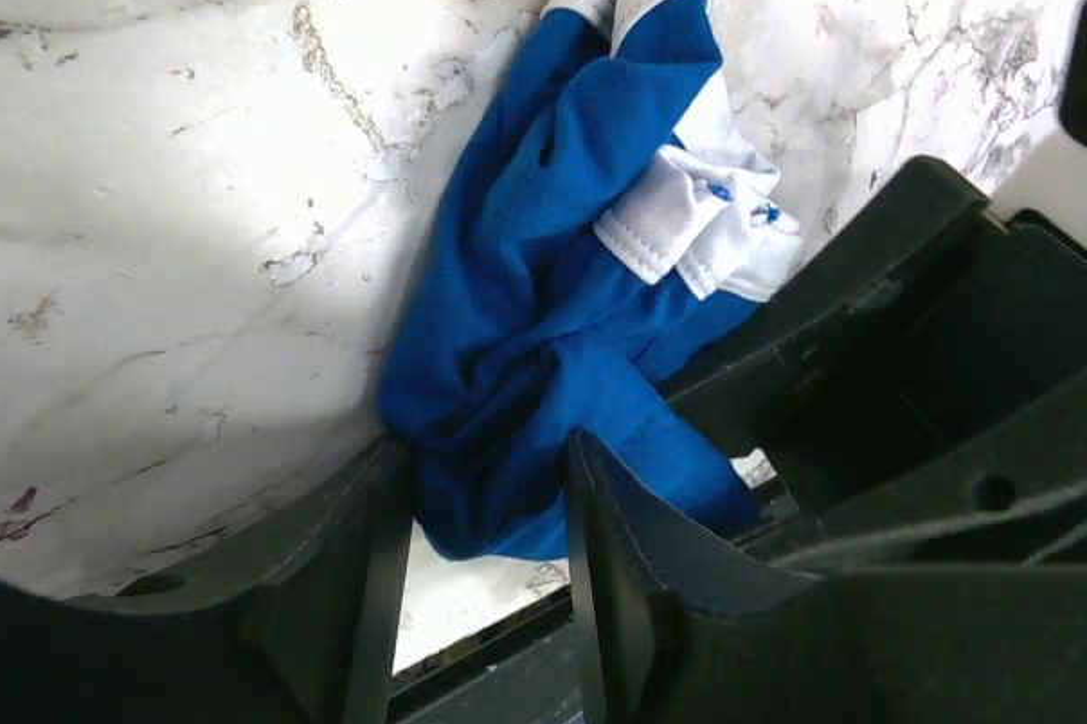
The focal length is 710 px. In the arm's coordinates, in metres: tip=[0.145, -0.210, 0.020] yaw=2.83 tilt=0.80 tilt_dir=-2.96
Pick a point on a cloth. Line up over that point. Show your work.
Cloth: pixel (609, 238)
Spot straight below the gripper: (485, 449)
Offset right in the picture: about 0.014 m
Offset up in the picture: about 0.048 m
Picture right, in the arm's axes = (cos(yaw), sin(yaw)) = (cos(2.83), sin(2.83)) = (-0.952, 0.307)
Picture up, in the arm's axes = (-sin(yaw), cos(yaw)) = (-0.307, -0.952)
Move = offset right * picture right + offset up * picture up = 0.014 * (-0.952, 0.307) + 0.048 * (-0.307, -0.952) = (-0.028, -0.041) m
Target = tip + move = (0.145, -0.210) + (-0.028, -0.041) = (0.117, -0.251) m
Distance to move = sqrt((-0.028)^2 + (-0.041)^2) = 0.050 m
Lined up to begin with (within 0.02 m)? 0.050 >= 0.02, so no
